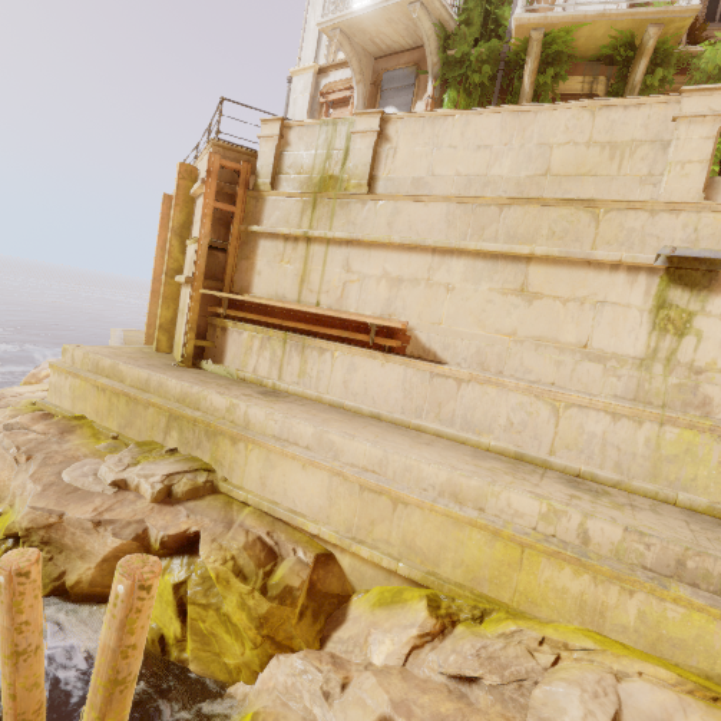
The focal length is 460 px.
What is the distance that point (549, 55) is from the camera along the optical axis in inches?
454

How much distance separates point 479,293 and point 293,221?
4.22m

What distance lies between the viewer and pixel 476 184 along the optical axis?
8.14 m

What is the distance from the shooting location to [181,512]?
6.96 metres

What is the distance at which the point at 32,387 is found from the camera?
12.6 meters

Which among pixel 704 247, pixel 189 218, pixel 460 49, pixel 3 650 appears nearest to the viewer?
pixel 3 650

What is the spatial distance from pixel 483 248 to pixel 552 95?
23.9ft

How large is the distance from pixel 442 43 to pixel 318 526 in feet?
41.0

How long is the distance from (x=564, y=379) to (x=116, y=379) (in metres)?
8.47

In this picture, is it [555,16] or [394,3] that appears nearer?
[555,16]

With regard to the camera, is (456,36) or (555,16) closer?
(555,16)

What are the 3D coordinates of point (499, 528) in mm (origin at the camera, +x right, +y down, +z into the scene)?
(1685, 2060, 5820)

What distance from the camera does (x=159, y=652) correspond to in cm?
610

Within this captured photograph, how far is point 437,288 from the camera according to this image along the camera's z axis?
8335 millimetres

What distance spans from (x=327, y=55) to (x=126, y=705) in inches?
693

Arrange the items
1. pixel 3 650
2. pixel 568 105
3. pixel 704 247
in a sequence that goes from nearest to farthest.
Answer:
pixel 3 650 → pixel 704 247 → pixel 568 105

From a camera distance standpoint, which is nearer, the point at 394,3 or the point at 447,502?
the point at 447,502

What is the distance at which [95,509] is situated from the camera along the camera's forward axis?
6.63 m

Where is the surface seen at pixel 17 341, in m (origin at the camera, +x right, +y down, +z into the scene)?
(-22.95, -1.26, 28.92)

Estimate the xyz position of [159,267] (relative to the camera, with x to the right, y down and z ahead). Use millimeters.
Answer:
(-6708, -3110, 14742)

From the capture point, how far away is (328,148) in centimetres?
939

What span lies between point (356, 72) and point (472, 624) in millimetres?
14458

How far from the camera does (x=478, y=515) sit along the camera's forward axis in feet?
19.7
